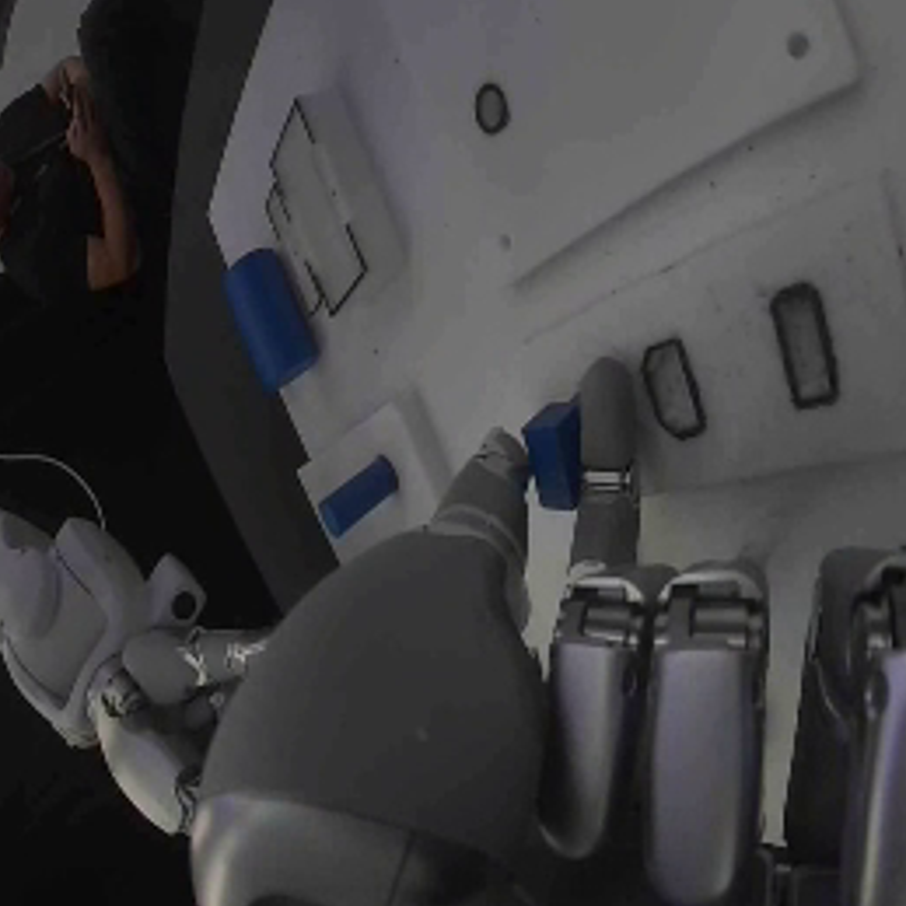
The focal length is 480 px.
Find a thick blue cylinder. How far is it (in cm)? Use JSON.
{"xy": [271, 327], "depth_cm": 20.2}
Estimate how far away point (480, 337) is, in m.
0.16
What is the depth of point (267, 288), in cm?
19.8
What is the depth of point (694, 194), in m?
0.10
